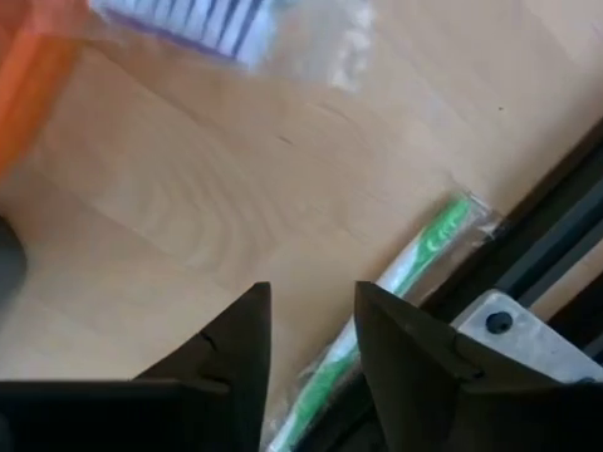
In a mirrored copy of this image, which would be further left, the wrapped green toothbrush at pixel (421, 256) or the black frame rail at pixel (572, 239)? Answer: the black frame rail
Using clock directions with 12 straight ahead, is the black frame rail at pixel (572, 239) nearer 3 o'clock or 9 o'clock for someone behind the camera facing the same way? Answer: 3 o'clock
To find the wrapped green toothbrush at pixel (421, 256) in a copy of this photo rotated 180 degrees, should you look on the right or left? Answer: left
